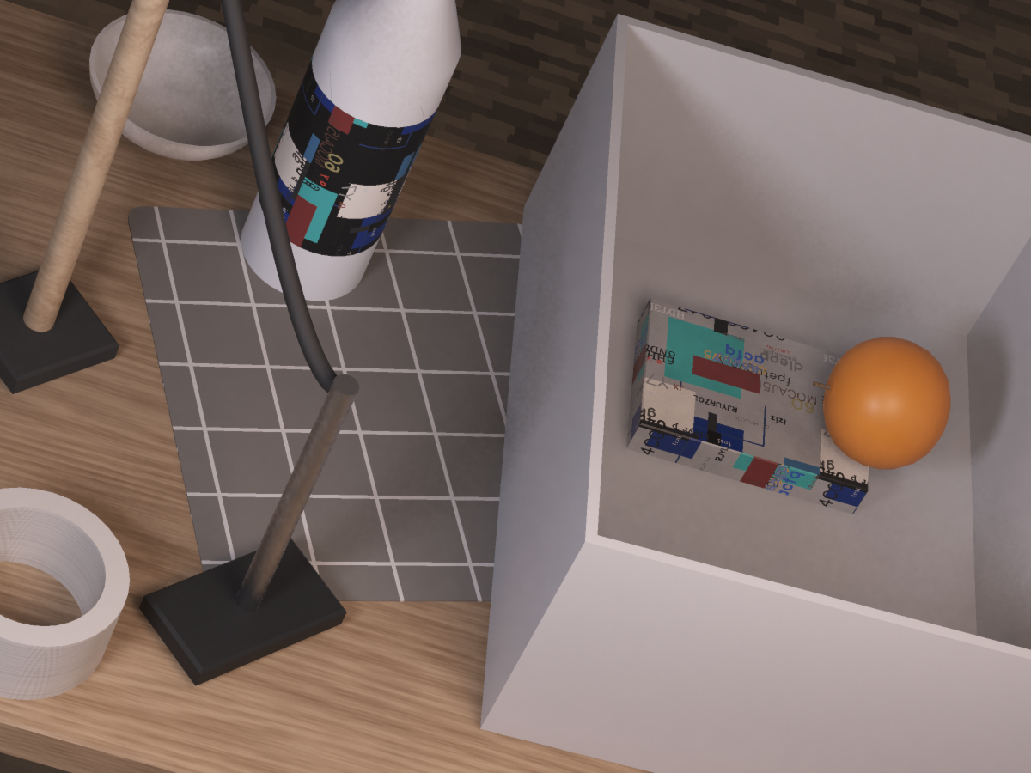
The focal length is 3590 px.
[INFO] Distance (the bowl at (x=185, y=89), the box at (x=738, y=406)) (m): 0.39
[INFO] distance from camera to the box at (x=738, y=406) (m): 2.12
[INFO] camera depth of the bowl at (x=185, y=89) (m): 2.17
[INFO] depth of point (x=826, y=404) (m): 2.10
[INFO] direct distance point (x=869, y=721)–point (x=826, y=404) (m): 0.25
[INFO] point (x=791, y=768) depth estimate (m): 1.95
